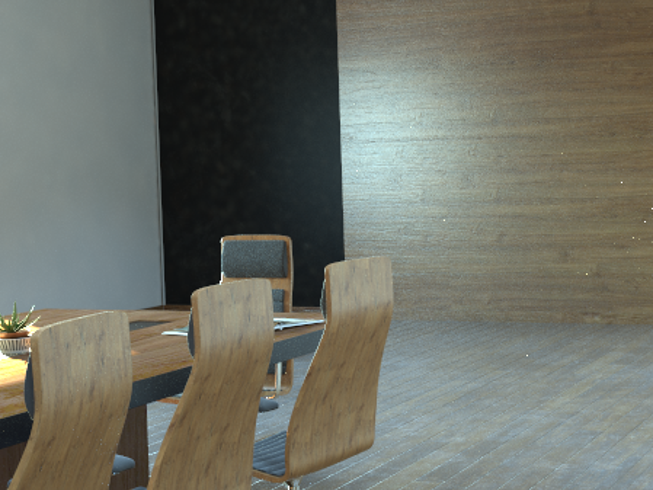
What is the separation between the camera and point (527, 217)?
1144 centimetres

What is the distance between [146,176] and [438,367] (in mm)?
4989

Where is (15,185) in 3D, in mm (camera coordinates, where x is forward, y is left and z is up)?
(11492, 2650, 519)

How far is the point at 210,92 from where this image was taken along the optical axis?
13.0m

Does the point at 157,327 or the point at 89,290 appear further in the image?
the point at 89,290

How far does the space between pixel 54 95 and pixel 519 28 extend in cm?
422

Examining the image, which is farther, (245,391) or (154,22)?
(154,22)

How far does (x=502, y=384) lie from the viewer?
8.34 m

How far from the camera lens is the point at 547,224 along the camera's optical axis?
447 inches

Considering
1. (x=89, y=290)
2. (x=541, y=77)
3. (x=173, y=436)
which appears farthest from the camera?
(x=89, y=290)

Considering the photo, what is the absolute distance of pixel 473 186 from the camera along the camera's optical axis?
38.2 feet

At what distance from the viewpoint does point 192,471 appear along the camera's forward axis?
12.5 feet

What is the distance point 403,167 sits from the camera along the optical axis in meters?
12.0

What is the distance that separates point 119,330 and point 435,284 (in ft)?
29.1

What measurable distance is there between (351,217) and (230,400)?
27.7 feet

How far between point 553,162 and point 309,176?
2507mm

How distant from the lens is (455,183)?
1173cm

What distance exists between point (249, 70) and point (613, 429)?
6.94m

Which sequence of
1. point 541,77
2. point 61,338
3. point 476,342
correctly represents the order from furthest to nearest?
1. point 541,77
2. point 476,342
3. point 61,338

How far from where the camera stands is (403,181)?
11972 mm

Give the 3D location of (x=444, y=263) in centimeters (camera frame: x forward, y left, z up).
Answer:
(1184, -109, -17)

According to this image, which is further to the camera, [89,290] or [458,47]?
[89,290]

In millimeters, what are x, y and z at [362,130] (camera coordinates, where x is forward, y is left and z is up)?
(12135, -346, 1080)
